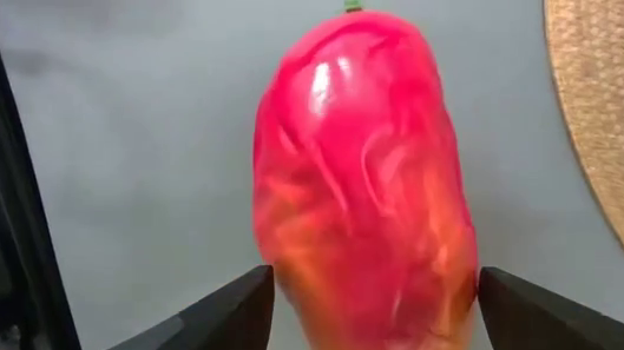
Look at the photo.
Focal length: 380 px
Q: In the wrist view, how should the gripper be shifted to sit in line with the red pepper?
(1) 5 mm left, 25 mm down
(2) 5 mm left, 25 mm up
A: 2
